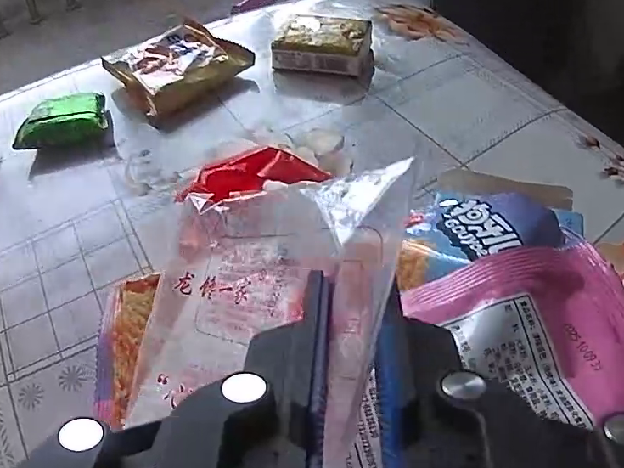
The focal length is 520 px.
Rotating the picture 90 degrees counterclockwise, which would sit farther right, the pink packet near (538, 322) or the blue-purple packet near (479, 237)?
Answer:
The pink packet.
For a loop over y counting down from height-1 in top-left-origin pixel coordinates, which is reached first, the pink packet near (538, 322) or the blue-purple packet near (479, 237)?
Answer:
The pink packet.
